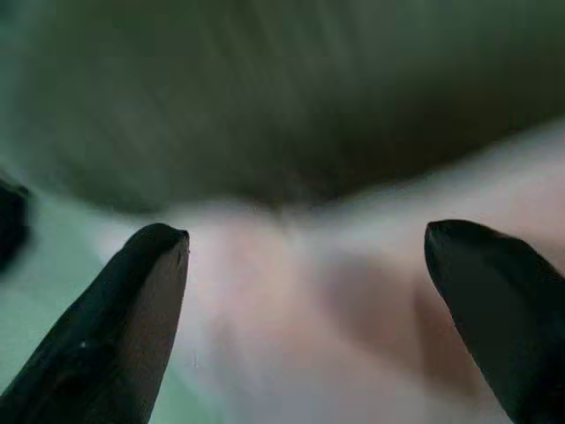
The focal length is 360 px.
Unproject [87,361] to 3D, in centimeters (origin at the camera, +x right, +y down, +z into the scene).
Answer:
(-3.0, 2.4, 5.6)

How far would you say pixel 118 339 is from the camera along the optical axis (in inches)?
2.33

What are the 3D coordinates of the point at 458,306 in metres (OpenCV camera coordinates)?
(0.043, 0.024, 0.088)

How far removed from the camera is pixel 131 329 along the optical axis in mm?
63

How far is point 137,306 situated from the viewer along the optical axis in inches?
2.56

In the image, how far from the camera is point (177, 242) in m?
0.09

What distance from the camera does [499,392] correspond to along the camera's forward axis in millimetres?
76

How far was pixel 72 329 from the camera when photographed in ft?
0.19

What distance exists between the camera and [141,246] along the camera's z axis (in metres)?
0.08

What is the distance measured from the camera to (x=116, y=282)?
66 millimetres

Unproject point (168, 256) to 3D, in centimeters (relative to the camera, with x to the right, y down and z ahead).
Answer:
(-2.6, 1.0, 8.0)

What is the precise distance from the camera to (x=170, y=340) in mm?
90
